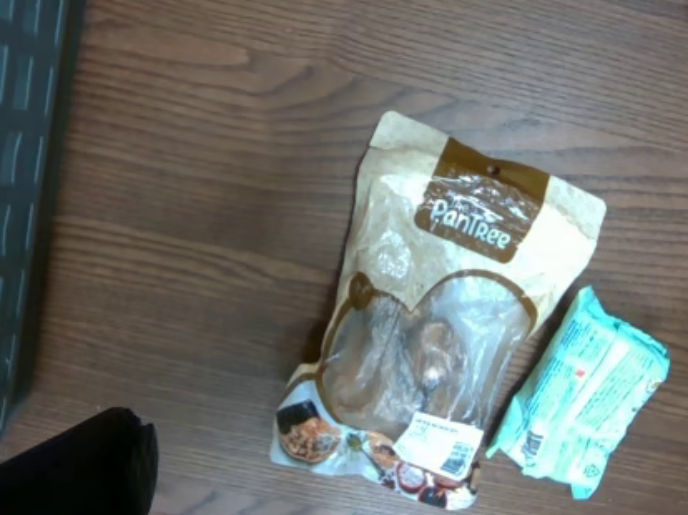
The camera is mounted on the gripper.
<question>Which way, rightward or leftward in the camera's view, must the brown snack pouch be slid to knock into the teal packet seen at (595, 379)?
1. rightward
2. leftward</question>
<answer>1</answer>
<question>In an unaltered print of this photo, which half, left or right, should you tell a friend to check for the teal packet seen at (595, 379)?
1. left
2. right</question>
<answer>2</answer>
